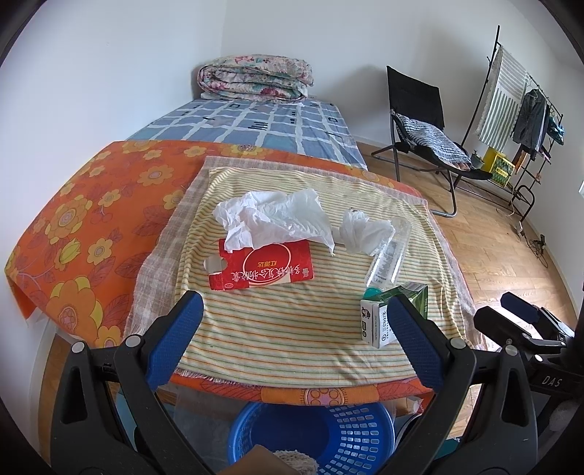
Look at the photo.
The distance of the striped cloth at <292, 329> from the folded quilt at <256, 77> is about 1394 mm.
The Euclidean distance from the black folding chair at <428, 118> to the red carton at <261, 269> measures 1714 mm.
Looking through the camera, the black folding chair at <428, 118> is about 1313 mm away.
